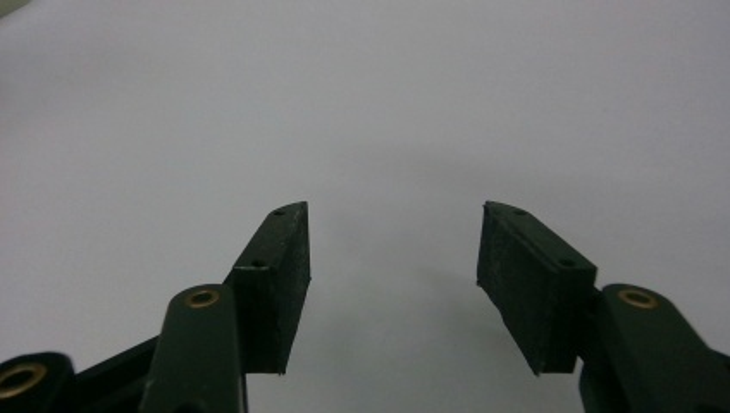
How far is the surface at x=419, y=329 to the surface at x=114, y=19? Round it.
about 28 centimeters
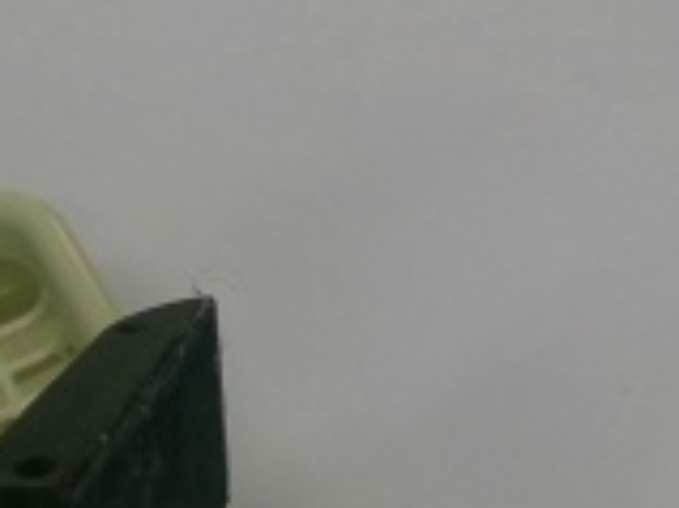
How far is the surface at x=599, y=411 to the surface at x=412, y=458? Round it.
about 4 centimeters
